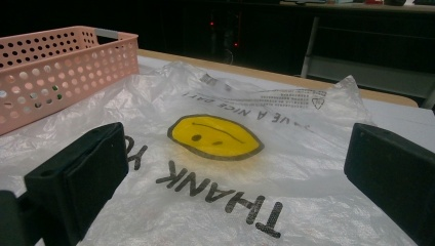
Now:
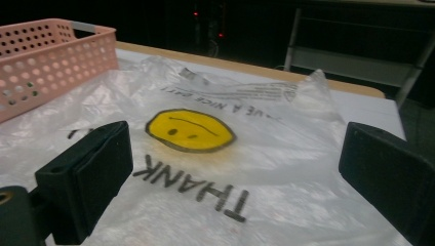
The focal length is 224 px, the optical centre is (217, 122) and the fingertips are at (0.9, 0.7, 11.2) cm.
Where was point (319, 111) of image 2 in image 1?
[351, 120]
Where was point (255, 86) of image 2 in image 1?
[281, 92]
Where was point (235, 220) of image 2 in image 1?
[269, 235]
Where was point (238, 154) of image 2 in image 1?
[267, 162]
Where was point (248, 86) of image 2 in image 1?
[273, 92]
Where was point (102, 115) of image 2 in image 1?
[124, 119]
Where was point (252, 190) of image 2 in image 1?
[286, 202]
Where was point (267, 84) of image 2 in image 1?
[293, 90]
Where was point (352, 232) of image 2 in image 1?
out of view
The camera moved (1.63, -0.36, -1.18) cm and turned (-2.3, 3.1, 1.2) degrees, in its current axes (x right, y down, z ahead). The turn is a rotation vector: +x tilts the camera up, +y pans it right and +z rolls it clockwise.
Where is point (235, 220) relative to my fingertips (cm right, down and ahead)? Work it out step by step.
In image 1: (269, 235)
Lens distortion: small
Corrected for the turn = (269, 235) rotated by (2.3, -3.1, -1.2) degrees = (258, 222)
Shift in x = 258 - 235 = 23 px
Pixels from centre = 258 - 217 = 41 px
Depth = (focal length * move right - pixels from centre * move ahead) / shift = (224 * 1.63 - 41 * (-1.18)) / 23 = (365.12 - (-48.38)) / 23 = 413.5 / 23 = 18.0 cm
Right of the camera = (x - centre x) * depth / focal length = (235 - 217) * 18.0 / 224 = 1.4 cm
Down from the camera = (y - centre y) * depth / focal length = (220 - 122) * 18.0 / 224 = 7.9 cm
Offset = (right, down, depth) - fingertips = (1.4, 7.9, 18.0) - (0.9, 0.7, 11.2) = (0.5, 7.2, 6.8) cm
Would the fingertips close on that exact spot? no
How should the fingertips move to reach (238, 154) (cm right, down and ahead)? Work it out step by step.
In image 1: (267, 162)
Lens distortion: small
Corrected for the turn = (267, 162) rotated by (2.3, -3.1, -1.2) degrees = (255, 152)
Shift in x = 255 - 238 = 17 px
Pixels from centre = 255 - 217 = 38 px
Depth = (focal length * move right - pixels from centre * move ahead) / shift = (224 * 1.63 - 38 * (-1.18)) / 17 = (365.12 - (-44.84)) / 17 = 409.96 / 17 = 24.1 cm
Right of the camera = (x - centre x) * depth / focal length = (238 - 217) * 24.1 / 224 = 2.3 cm
Down from the camera = (y - centre y) * depth / focal length = (154 - 122) * 24.1 / 224 = 3.4 cm
Offset = (right, down, depth) - fingertips = (2.3, 3.4, 24.1) - (0.9, 0.7, 11.2) = (1.4, 2.7, 12.9) cm
Would the fingertips close on that exact spot? no
